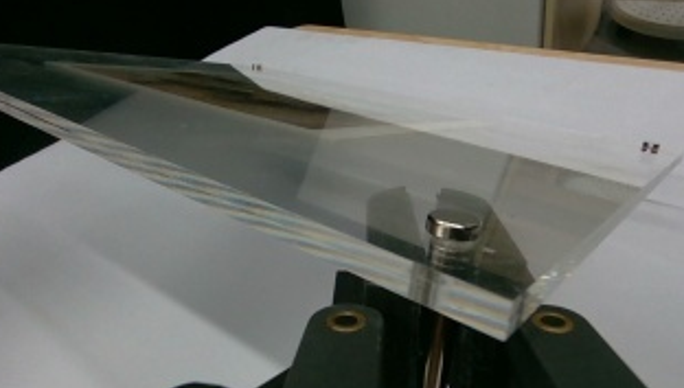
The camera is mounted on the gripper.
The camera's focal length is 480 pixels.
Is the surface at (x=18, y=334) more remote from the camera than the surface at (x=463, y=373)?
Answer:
yep
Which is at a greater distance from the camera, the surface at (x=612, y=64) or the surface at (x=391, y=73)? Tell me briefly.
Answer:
The surface at (x=391, y=73).
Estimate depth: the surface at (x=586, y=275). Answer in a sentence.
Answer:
The camera is 223 mm from the surface at (x=586, y=275).
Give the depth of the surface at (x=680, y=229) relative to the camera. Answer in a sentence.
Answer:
I'd estimate 233 mm.
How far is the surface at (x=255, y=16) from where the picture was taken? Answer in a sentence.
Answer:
It's about 1294 mm away.
